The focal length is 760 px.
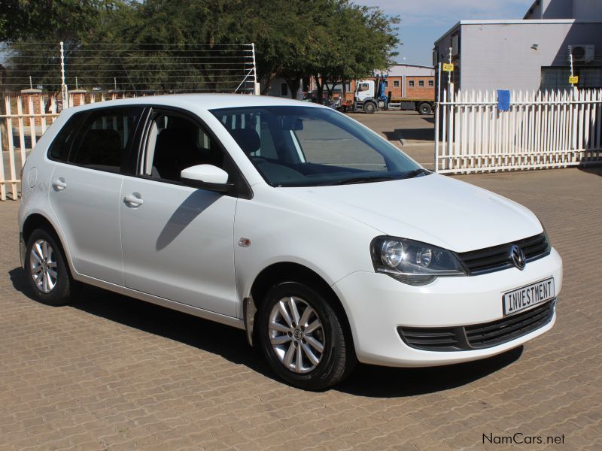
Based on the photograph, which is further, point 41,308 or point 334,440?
point 41,308

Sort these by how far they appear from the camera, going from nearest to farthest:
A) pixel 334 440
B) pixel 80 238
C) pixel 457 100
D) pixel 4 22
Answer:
pixel 334 440 < pixel 80 238 < pixel 457 100 < pixel 4 22

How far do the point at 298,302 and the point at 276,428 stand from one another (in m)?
0.76

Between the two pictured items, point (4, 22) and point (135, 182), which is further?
point (4, 22)

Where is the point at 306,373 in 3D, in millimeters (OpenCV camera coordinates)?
(33, 873, 4445)

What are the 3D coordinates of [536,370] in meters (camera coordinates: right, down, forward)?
(1.51, 0.93, 4.87)

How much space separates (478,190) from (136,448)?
2.92m

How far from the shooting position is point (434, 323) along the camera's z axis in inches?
159

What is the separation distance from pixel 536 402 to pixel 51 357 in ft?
10.4

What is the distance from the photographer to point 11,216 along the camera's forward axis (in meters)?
11.5

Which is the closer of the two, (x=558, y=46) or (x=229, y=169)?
(x=229, y=169)

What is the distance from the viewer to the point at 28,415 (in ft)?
13.9

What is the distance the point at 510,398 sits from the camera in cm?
439

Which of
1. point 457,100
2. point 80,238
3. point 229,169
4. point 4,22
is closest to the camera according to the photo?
point 229,169

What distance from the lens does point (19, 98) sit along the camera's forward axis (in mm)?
12328

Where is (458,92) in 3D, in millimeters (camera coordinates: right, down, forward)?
(3370, -2839, 16172)

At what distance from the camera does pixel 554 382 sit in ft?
15.3

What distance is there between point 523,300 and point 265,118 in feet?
7.32

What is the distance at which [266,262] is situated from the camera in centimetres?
449

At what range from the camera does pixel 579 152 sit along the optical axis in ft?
58.7

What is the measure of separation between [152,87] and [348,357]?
68.0ft

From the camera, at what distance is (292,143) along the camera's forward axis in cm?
554

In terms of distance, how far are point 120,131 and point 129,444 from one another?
8.94 ft
